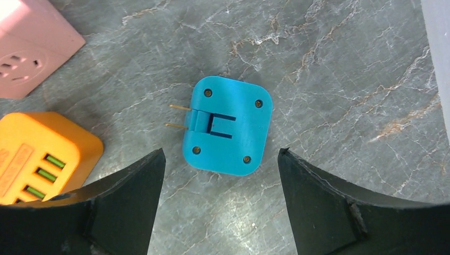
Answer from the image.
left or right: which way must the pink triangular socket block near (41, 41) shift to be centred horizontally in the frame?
right
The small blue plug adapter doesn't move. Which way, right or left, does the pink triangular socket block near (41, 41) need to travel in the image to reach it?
right
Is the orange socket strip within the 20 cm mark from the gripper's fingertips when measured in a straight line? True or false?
true
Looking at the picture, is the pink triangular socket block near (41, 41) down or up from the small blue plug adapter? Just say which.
up
